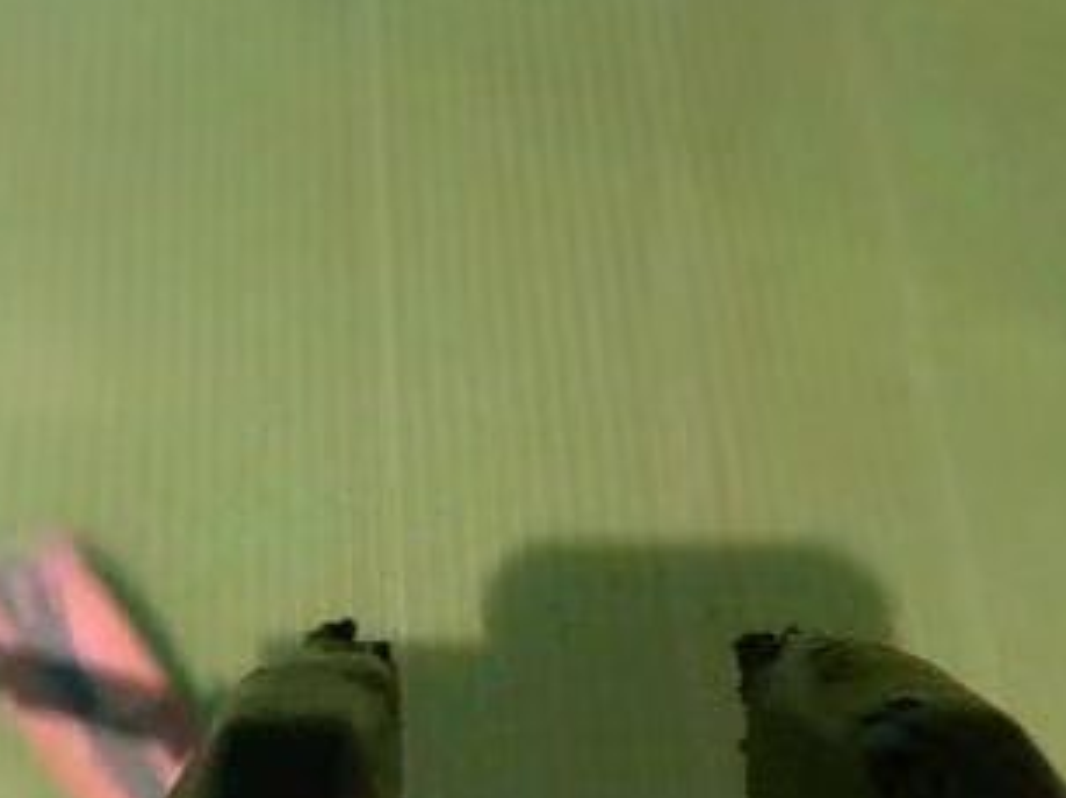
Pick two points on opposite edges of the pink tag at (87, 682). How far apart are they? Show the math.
Real span: about 1.7 cm
Endpoints: (18, 730), (153, 638)
Apparent span = sqrt((153 - 18)^2 + (730 - 638)^2) = 163 px
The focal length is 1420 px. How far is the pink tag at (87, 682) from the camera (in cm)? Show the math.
Depth = focal length * real span / apparent span = 1420 * 1.7 / 163 = 14.8 cm
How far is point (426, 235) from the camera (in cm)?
18.0
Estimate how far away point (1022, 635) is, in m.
0.163
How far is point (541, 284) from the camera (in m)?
0.179
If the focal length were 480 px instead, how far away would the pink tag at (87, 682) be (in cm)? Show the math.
Depth = focal length * real span / apparent span = 480 * 1.7 / 163 = 5.0 cm
